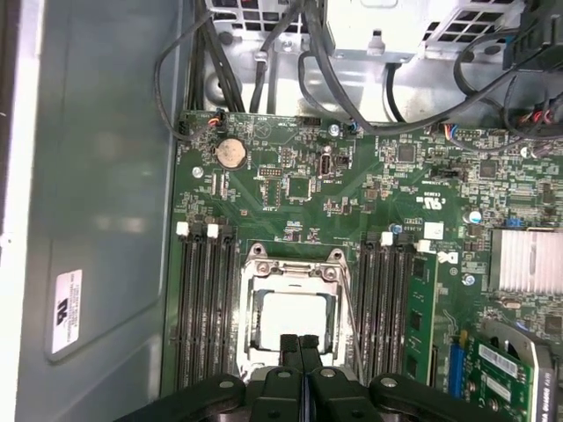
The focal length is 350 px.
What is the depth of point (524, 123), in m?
0.24
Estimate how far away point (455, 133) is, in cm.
24.4
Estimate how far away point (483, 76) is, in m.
0.26
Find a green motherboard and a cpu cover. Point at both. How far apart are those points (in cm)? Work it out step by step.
Green motherboard: pixel (299, 189), depth ~ 24.6 cm
Cpu cover: pixel (296, 272), depth ~ 23.9 cm
Difference in the image plane ~ 5.7 cm
Depth difference = 24.6 - 23.9 = 0.7 cm
Straight-line distance = sqrt(difference in the image plane**2 + depth difference**2) = sqrt(5.7**2 + 0.7**2) = 5.7 cm
